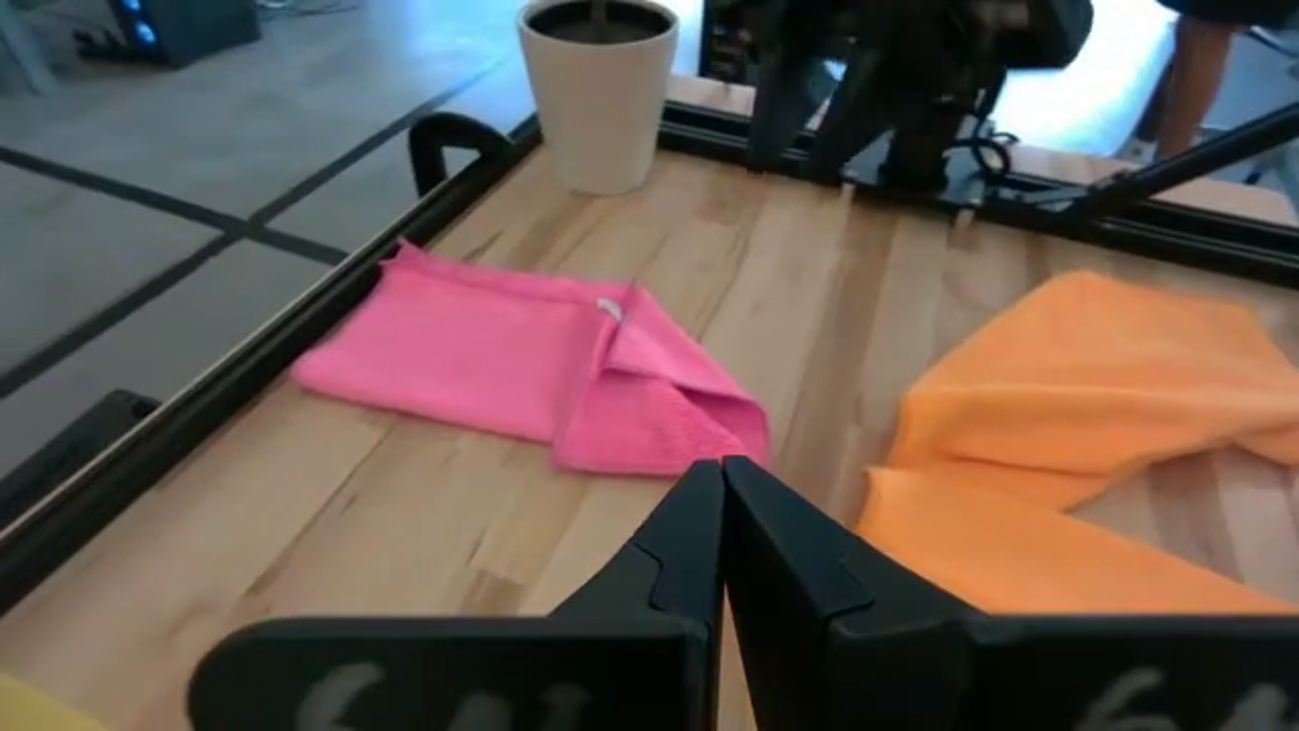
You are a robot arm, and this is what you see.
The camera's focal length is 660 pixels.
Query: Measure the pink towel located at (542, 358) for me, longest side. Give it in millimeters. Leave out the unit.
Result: 292
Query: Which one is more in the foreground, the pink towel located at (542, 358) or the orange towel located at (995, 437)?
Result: orange towel
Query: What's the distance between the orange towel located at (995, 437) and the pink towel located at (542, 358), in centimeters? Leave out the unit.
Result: 28.8
